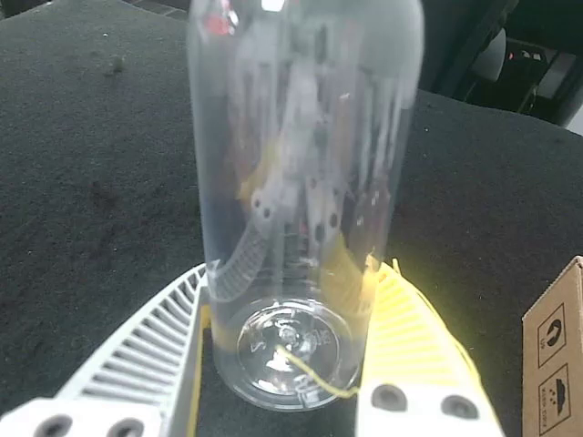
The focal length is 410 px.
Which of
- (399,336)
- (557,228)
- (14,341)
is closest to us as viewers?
(399,336)

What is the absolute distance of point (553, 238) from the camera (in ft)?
0.943

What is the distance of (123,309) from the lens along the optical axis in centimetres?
21.8

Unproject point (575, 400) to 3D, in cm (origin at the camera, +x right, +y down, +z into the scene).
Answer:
(11.4, 7.3, 15.9)

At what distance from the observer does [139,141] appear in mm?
340

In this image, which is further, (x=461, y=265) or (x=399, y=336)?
(x=461, y=265)

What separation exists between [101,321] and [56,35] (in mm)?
406

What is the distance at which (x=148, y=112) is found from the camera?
0.373m

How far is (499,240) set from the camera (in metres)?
0.283

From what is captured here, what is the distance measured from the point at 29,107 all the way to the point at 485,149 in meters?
0.403

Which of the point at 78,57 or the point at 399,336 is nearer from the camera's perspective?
the point at 399,336

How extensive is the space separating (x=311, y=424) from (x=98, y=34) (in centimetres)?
48.4

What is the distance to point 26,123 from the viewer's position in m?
0.349

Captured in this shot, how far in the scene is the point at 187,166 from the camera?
1.051ft

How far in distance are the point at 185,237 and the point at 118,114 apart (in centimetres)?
16.6

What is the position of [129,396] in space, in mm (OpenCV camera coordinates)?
(-29, 35, 80)

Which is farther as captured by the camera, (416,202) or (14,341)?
(416,202)

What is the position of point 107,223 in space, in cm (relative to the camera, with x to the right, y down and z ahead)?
(-11.3, 0.7, 27.1)

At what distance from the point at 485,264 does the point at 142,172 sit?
9.75 inches

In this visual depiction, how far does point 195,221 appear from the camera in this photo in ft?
0.907

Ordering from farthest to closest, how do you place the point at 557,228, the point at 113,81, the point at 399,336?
the point at 113,81 > the point at 557,228 > the point at 399,336

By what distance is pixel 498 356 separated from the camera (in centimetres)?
21.6

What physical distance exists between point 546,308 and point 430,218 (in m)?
0.098
